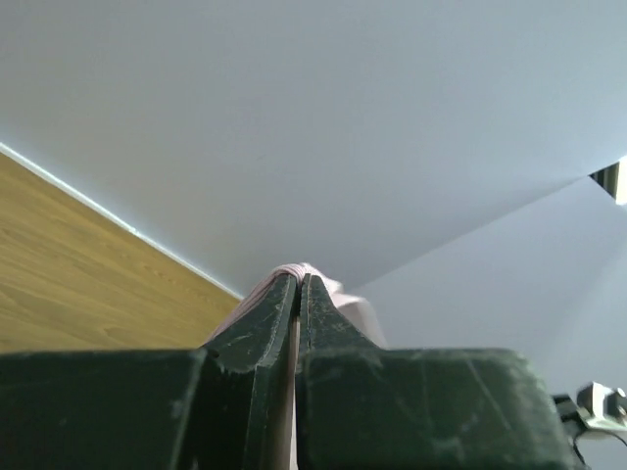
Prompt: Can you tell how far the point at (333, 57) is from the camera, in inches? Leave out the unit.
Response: 24.3

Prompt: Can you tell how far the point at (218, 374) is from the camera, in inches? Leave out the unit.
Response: 1.6

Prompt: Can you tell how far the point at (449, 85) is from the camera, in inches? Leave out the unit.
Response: 26.9

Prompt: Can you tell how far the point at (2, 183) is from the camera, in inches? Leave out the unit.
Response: 23.2

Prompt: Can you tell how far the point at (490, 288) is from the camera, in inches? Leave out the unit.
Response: 37.6

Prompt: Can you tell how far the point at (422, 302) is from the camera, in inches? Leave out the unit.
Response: 39.8

